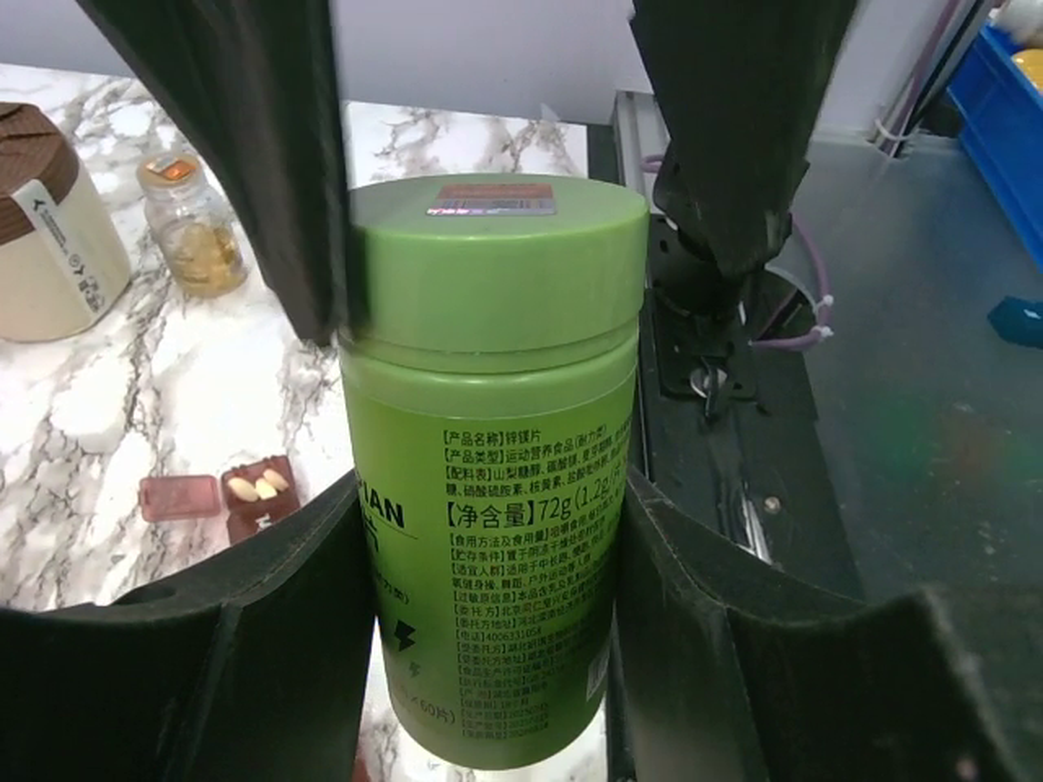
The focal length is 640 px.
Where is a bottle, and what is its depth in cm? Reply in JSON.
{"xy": [491, 367], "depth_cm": 8.3}
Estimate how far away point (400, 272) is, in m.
0.08
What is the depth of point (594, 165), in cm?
62.2
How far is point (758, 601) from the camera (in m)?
0.07
